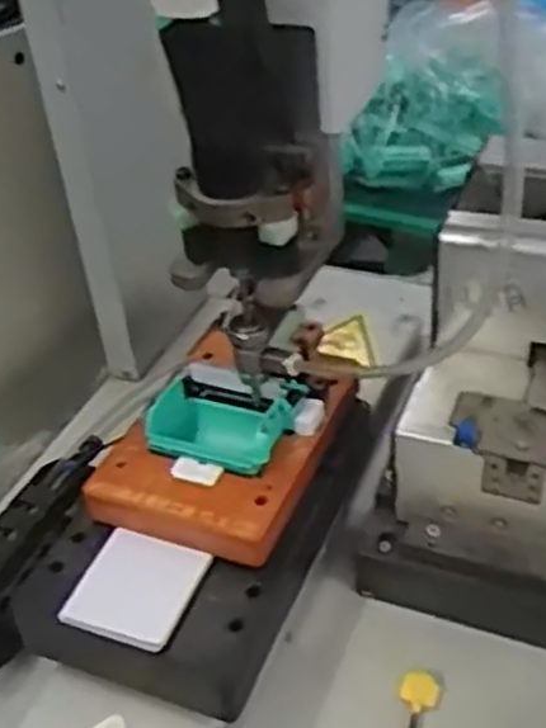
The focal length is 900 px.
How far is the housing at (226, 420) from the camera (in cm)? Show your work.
Edges: (156, 396), (293, 431)
True size: about 7.6 cm
Size in the image = sqrt((293 - 156)^2 + (431 - 396)^2) = 141 px
Depth = focal length * true size / size in the image = 900 * 7.6 / 141 = 48.5 cm
